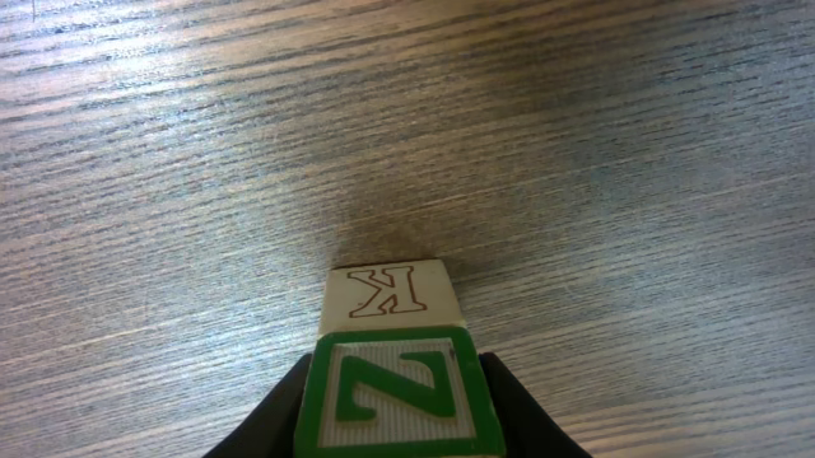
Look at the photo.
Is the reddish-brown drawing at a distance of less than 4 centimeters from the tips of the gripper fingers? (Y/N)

Y

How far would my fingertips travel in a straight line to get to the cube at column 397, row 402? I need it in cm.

about 2.9 centimeters

